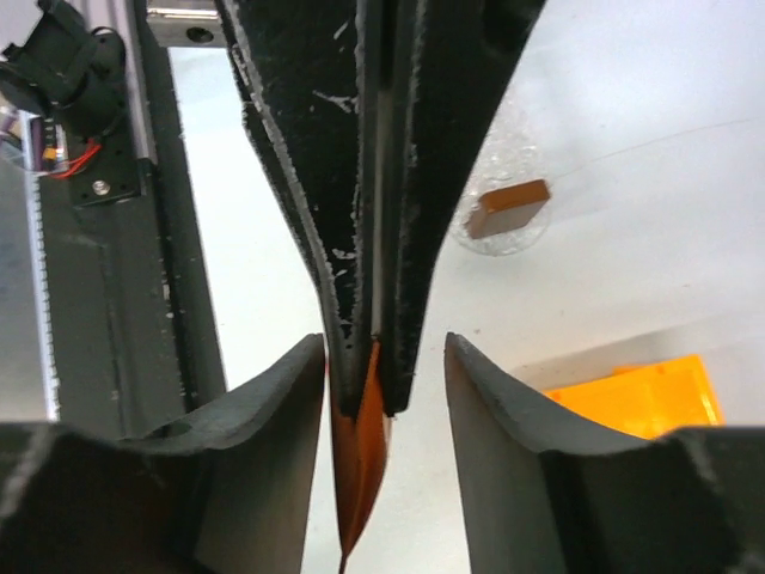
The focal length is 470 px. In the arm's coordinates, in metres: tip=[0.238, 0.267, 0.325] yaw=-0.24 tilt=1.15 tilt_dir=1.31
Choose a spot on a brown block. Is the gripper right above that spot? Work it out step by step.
Brown block: at (506, 209)
Spot straight below the gripper: (384, 342)
Offset right in the picture ≈ 0.109 m
Offset up in the picture ≈ 0.146 m
Picture right, in the arm's axes = (cos(yaw), sin(yaw)) = (cos(-0.24), sin(-0.24)) = (0.971, -0.238)
Picture up, in the arm's axes = (-sin(yaw), cos(yaw)) = (0.238, 0.971)
Move = offset right × picture right + offset up × picture up = 0.109 × (0.971, -0.238) + 0.146 × (0.238, 0.971) = (0.141, 0.116) m
Target = tip + move = (0.238, 0.267) + (0.141, 0.116) = (0.379, 0.383) m
Length of the move = √(0.141² + 0.116²) = 0.183 m
Lined up (within 0.02 m)? 0.183 ≥ 0.02, so no
